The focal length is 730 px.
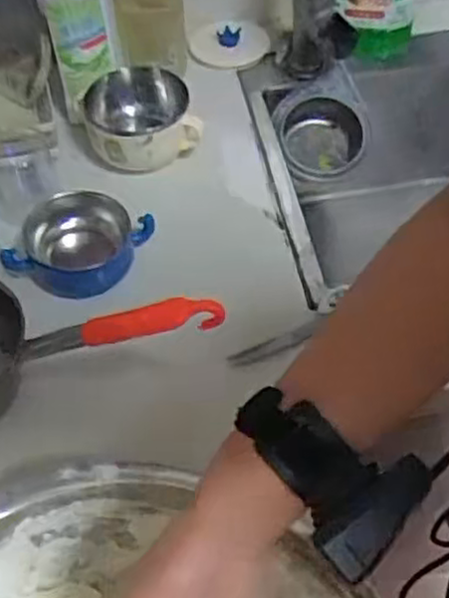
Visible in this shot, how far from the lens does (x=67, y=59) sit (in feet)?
2.822

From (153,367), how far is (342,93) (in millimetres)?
509

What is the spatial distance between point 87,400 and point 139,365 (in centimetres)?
6.0

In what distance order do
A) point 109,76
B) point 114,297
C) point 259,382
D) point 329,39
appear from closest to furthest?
point 259,382 → point 114,297 → point 109,76 → point 329,39

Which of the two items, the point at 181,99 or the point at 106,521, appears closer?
the point at 106,521

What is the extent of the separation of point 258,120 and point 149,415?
1.537 ft

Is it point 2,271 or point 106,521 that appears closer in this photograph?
point 106,521

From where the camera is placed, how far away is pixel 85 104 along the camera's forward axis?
2.815 feet

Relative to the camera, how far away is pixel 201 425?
2.281ft

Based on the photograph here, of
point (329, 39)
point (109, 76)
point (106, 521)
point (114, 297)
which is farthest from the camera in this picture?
point (329, 39)

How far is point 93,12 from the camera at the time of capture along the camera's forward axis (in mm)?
828

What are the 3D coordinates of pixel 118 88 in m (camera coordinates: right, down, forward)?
(-0.125, -0.248, 0.866)

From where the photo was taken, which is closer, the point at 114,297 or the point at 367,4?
the point at 114,297

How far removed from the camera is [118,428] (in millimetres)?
686

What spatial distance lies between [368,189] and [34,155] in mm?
543

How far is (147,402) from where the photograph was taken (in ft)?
2.276

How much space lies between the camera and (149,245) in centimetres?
78.6

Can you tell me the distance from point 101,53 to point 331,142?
1.135 ft

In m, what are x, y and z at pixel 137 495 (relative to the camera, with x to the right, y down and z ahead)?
(-0.063, 0.141, 0.516)

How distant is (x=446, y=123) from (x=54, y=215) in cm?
61.9

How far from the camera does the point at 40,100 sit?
0.886 metres

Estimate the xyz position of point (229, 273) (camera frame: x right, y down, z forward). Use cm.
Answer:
(0.5, -2.8, 80.0)

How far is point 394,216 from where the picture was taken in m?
1.178
